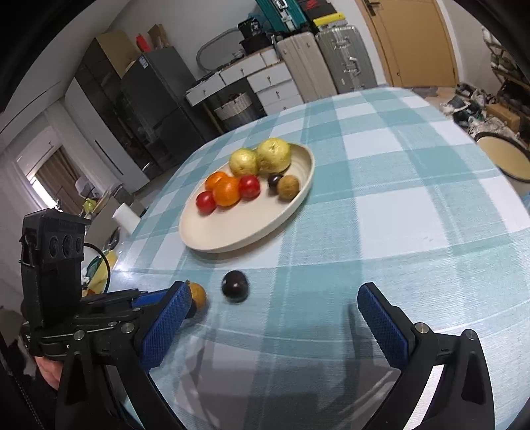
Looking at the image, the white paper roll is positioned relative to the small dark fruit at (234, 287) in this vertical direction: up.
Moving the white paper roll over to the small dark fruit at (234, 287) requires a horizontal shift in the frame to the right.
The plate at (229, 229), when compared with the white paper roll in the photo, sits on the right.
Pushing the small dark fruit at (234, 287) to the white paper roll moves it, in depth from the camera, farther
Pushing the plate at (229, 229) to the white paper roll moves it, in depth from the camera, farther
